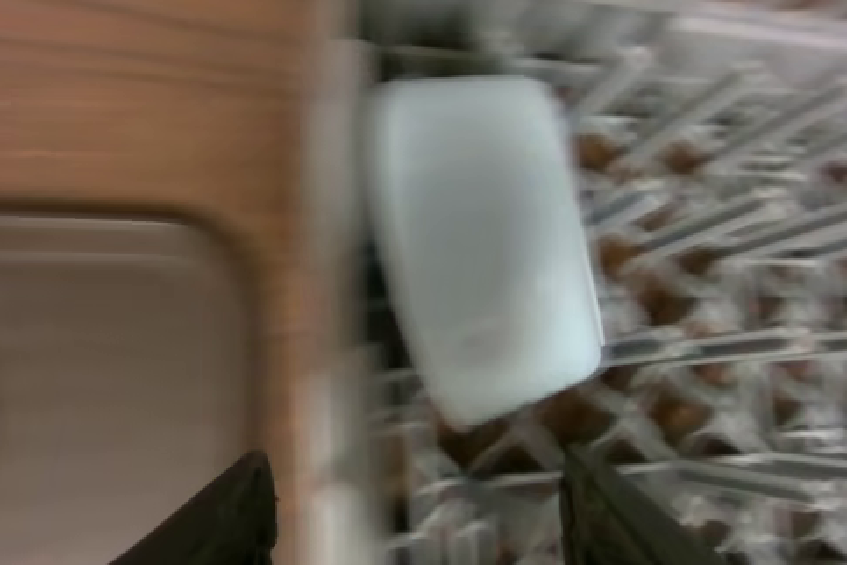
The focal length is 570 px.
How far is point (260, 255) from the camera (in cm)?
25.4
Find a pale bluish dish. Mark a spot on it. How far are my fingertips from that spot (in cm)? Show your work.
Where the fingertips would meet: at (405, 497), depth ~ 9.5 cm
Pale bluish dish: at (484, 239), depth ~ 16.9 cm
Ahead = object depth - fingertip depth = 16.9 - 9.5 = 7.4 cm
Right of the fingertips ~ 2.3 cm
Down from the fingertips ~ -4.9 cm
Straight-line distance = sqrt(ahead**2 + right**2 + down**2) = sqrt(7.4**2 + 2.3**2 + (-4.9)**2) = 9.2 cm
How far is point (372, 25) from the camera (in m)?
0.262
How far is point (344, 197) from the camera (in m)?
0.254
